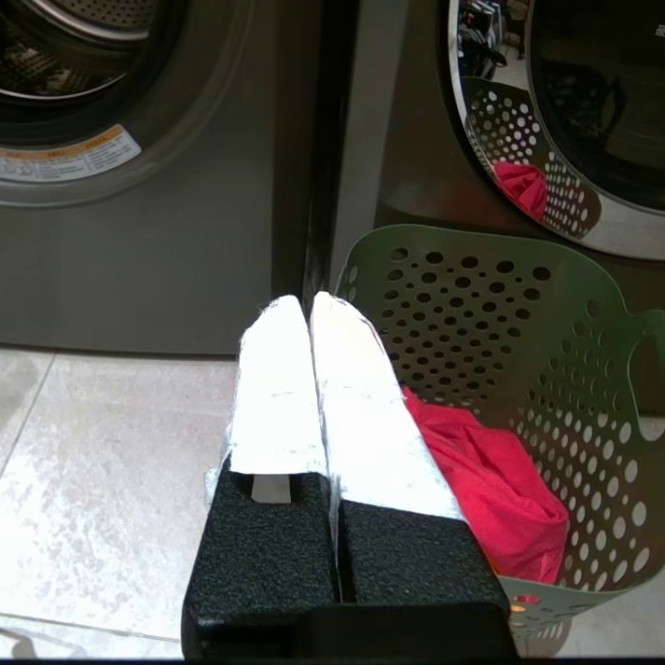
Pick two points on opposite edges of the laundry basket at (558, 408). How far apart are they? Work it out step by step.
True size ≈ 36.9 cm
Edges: (467, 232), (647, 580)
Apparent size = √((647 − 467)² + (580 − 232)²) = 392 px
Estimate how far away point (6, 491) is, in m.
0.785
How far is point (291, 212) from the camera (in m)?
0.730
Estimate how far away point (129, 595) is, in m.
0.699
